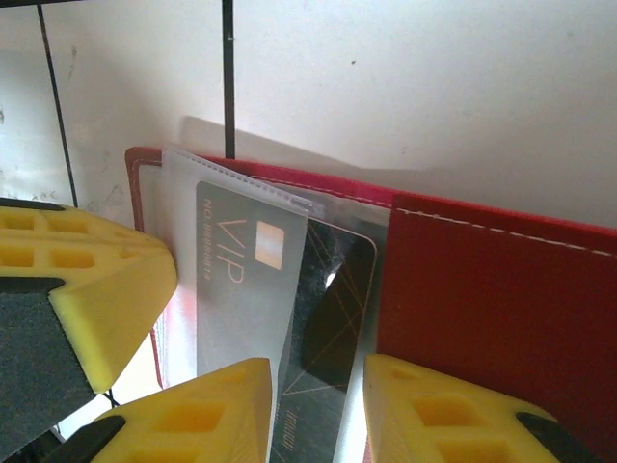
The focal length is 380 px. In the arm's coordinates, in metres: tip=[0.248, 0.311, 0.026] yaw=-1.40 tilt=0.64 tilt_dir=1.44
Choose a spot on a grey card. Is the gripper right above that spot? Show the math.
Grey card: pixel (249, 238)
Spot straight below the gripper: (324, 368)
Gap right in the picture ≈ -0.022 m
Gap up in the picture ≈ 0.031 m
Picture right, in the arm's axes = (cos(yaw), sin(yaw)) = (cos(-1.40), sin(-1.40)) = (0.170, -0.985)
Picture up, in the arm's axes = (-sin(yaw), cos(yaw)) = (0.985, 0.170)
Move = gap right * picture right + gap up * picture up = -0.022 * (0.170, -0.985) + 0.031 * (0.985, 0.170) = (0.027, 0.027) m
Goal = tip + move = (0.248, 0.311) + (0.027, 0.027) = (0.275, 0.338) m
Distance to move = sqrt(0.027^2 + 0.027^2) = 0.038 m
Lined up (within 0.02 m)? 0.038 >= 0.02, so no
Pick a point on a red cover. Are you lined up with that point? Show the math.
Red cover: pixel (499, 298)
Spot straight below the gripper: (324, 368)
Gap right in the picture ≈ 0.036 m
Gap up in the picture ≈ 0.028 m
Picture right, in the arm's axes = (cos(yaw), sin(yaw)) = (cos(-1.40), sin(-1.40)) = (0.170, -0.985)
Picture up, in the arm's axes = (-sin(yaw), cos(yaw)) = (0.985, 0.170)
Move = gap right * picture right + gap up * picture up = 0.036 * (0.170, -0.985) + 0.028 * (0.985, 0.170) = (0.034, -0.031) m
Goal = tip + move = (0.248, 0.311) + (0.034, -0.031) = (0.282, 0.280) m
Distance to move = sqrt(0.034^2 + (-0.031)^2) = 0.046 m
Lined up (within 0.02 m)? 0.046 >= 0.02, so no
